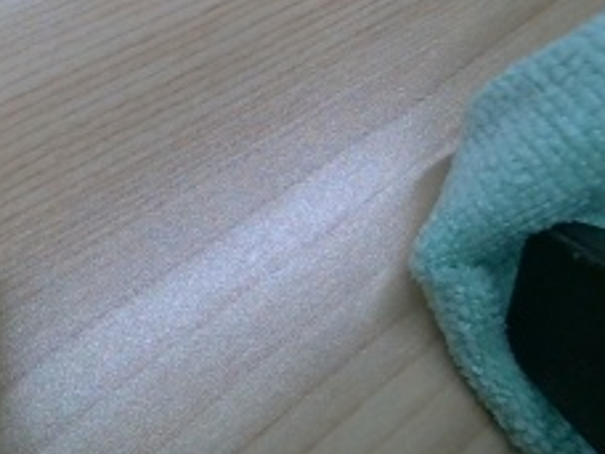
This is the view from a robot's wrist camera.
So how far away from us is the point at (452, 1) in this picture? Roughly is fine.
It's about 14 centimetres away.
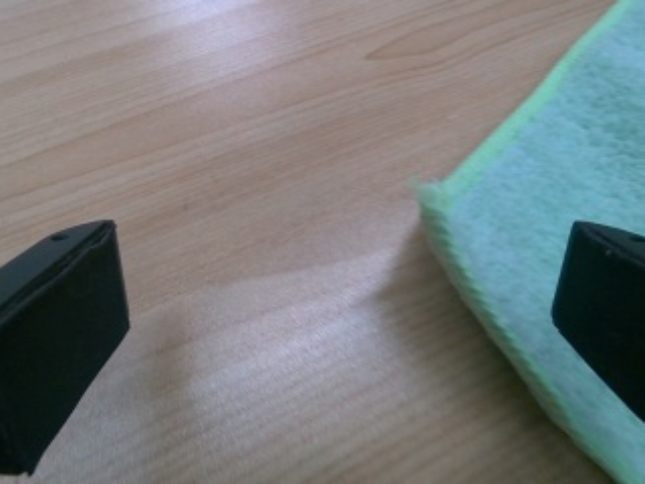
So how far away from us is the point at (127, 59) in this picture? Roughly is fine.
It's about 15 centimetres away.
